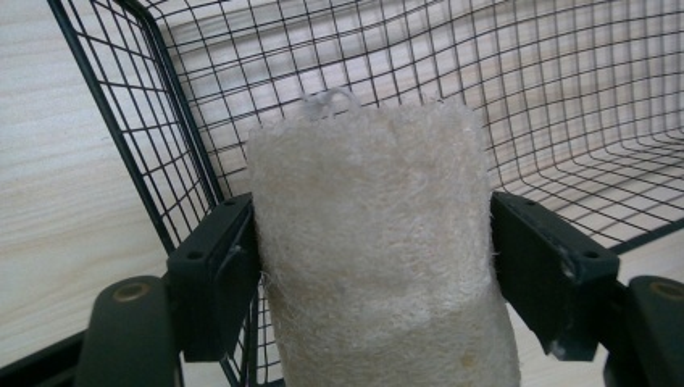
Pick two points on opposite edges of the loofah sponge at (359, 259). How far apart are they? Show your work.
Physical span ≈ 5.4 cm
Edge pixels: (267, 274), (490, 238)
Span in pixels = √((490 - 267)² + (274 - 238)²) = 226 px
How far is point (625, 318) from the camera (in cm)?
6.2
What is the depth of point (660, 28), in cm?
22.3
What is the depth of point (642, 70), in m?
0.23
